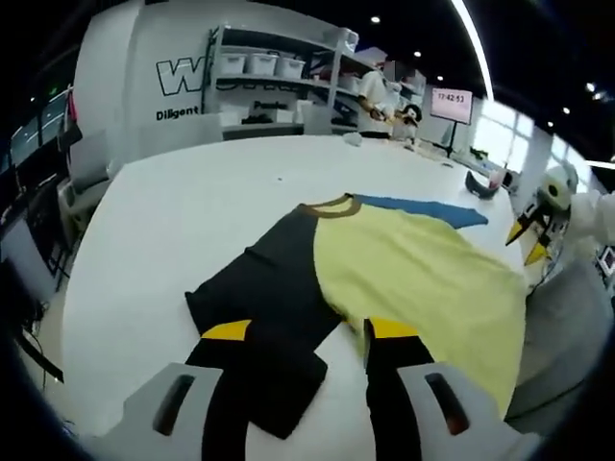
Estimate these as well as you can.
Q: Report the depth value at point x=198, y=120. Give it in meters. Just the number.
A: 0.803
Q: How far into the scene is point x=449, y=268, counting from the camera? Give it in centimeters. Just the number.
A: 26.5
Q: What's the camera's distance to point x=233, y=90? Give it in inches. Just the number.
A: 78.1
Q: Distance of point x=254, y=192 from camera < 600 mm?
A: yes
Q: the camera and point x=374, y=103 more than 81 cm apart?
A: yes
